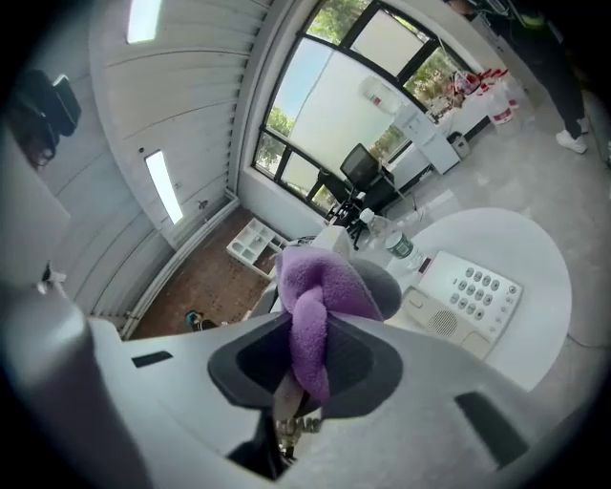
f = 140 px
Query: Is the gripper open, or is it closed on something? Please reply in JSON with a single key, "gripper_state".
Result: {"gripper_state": "closed"}
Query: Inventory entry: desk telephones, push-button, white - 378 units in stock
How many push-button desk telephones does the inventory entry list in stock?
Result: The entry lists 378 units in stock.
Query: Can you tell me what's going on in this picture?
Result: A gripper holds a bunched purple cloth beside a round white table with a push-button telephone and a plastic bottle, in a room with large windows, an office chair and a person standing off to the side.
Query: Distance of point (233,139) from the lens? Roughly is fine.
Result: 218 centimeters.
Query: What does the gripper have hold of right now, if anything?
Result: It is holding a soft, fuzzy purple piece of fabric.
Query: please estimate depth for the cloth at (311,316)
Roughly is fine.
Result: 8 centimeters.
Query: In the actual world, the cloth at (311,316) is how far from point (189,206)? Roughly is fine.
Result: 333 centimeters.
